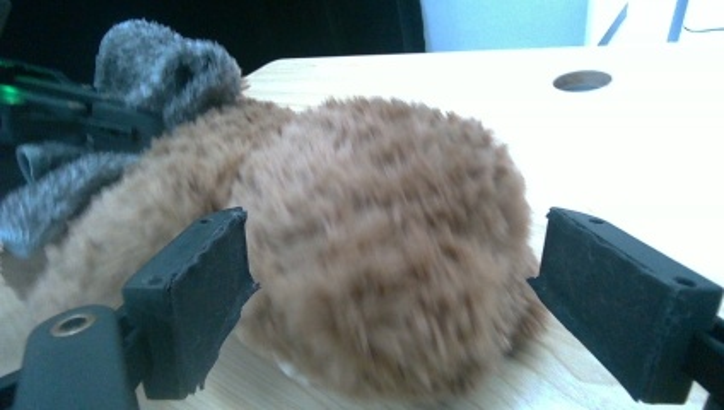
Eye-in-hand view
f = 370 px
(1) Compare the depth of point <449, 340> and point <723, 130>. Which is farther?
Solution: point <723, 130>
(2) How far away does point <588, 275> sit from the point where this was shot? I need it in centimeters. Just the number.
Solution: 7.9
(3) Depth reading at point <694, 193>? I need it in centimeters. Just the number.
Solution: 21.9
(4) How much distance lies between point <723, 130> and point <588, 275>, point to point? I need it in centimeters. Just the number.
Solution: 27.4
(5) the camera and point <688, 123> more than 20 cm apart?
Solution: yes
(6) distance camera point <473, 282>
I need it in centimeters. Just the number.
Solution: 13.4
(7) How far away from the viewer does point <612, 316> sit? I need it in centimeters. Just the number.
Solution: 7.3
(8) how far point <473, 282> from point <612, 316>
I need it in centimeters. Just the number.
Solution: 6.2
